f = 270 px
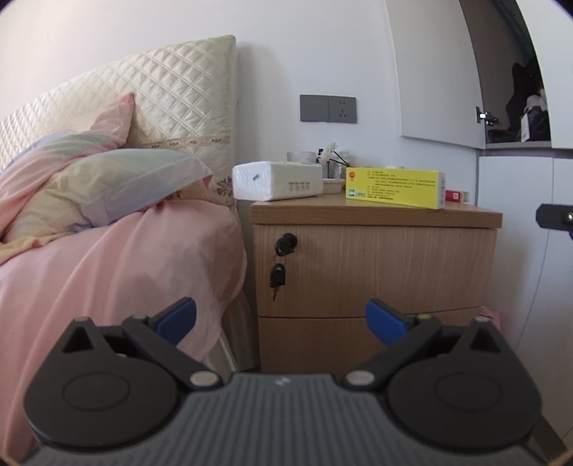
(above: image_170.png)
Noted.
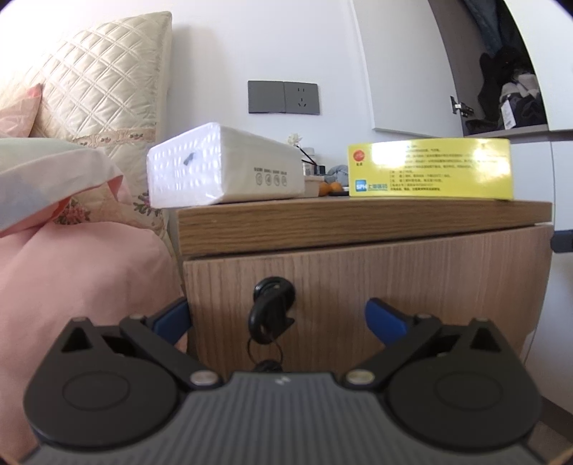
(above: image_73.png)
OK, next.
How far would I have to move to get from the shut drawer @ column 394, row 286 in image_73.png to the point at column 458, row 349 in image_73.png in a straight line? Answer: 0.090 m.
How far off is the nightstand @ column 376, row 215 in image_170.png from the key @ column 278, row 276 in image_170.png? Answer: 0.151 m.
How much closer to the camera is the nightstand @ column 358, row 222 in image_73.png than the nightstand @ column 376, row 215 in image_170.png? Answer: 0.184 m.
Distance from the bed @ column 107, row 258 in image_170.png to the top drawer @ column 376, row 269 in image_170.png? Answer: 0.332 m.
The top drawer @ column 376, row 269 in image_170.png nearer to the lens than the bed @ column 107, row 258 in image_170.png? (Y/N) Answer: N.
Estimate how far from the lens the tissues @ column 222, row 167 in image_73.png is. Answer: 0.168 m.
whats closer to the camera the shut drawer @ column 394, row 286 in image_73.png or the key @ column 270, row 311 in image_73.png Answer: The key.
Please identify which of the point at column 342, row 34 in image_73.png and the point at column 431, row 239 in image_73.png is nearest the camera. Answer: The point at column 431, row 239 in image_73.png.
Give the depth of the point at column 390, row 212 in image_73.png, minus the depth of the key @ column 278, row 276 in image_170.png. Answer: -0.186 m.
